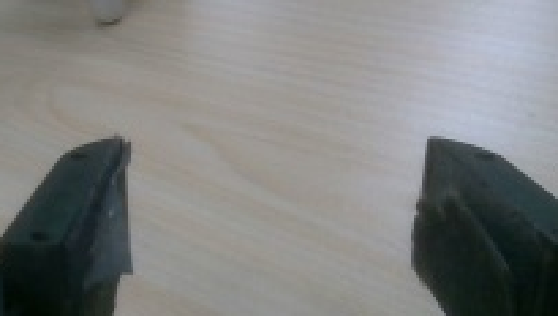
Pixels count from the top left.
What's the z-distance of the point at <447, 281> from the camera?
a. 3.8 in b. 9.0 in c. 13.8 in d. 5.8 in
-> a
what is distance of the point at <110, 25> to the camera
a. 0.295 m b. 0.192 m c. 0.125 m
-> a
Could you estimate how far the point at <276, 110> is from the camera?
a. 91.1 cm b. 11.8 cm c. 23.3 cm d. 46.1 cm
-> c
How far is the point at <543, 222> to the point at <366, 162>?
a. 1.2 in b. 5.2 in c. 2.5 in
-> b
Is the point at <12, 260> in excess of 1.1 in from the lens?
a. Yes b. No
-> a
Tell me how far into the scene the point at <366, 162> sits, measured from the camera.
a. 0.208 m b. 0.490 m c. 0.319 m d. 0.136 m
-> a
